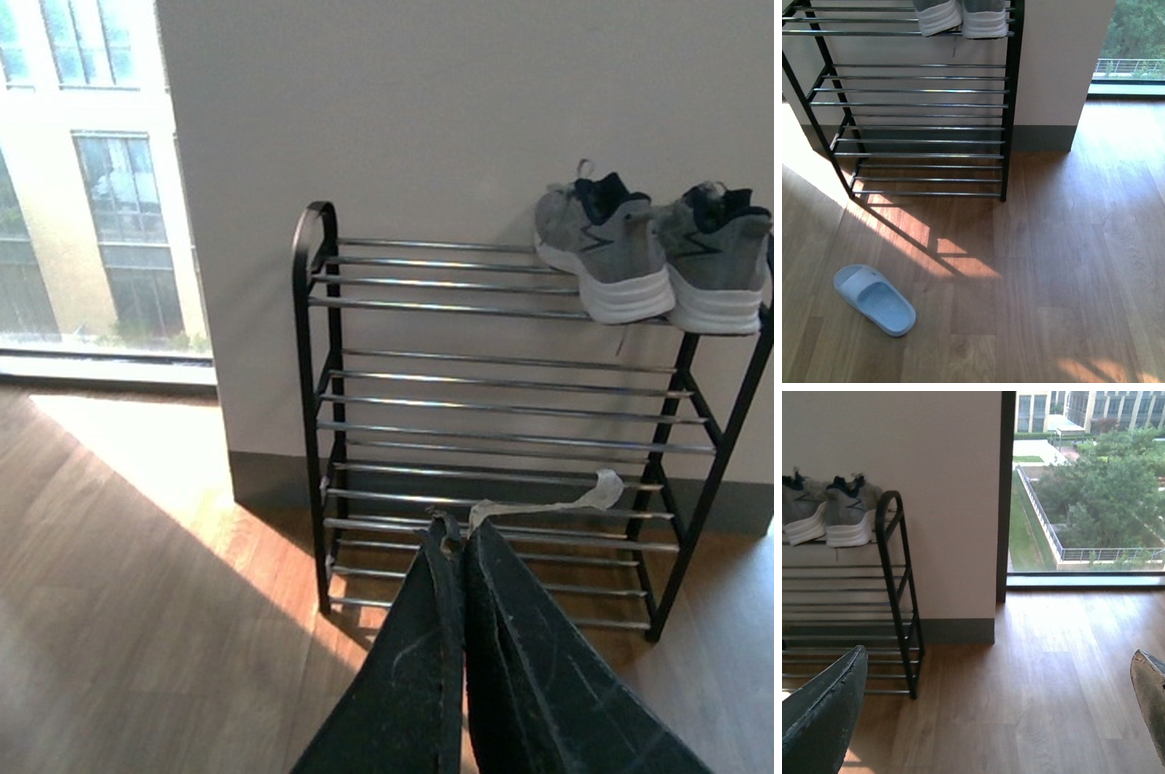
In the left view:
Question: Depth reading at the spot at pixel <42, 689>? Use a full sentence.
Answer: In this image, the depth of the spot at pixel <42, 689> is roughly 84 centimetres.

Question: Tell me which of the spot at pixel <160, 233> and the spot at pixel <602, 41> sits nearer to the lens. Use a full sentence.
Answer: Between the spot at pixel <160, 233> and the spot at pixel <602, 41>, the one more in the foreground is the spot at pixel <602, 41>.

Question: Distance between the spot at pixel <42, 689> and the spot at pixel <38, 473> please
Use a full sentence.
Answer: The spot at pixel <42, 689> and the spot at pixel <38, 473> are 48 centimetres apart.

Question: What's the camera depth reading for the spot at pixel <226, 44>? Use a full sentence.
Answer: The camera is separated from the spot at pixel <226, 44> by 70 centimetres.

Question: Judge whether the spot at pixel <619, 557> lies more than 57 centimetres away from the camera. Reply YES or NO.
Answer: YES

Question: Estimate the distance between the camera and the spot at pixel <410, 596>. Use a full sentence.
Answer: Measured from the camera, the spot at pixel <410, 596> is 8 centimetres away.

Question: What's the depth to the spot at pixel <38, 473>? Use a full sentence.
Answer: The spot at pixel <38, 473> lies at roughly 120 centimetres from the camera.

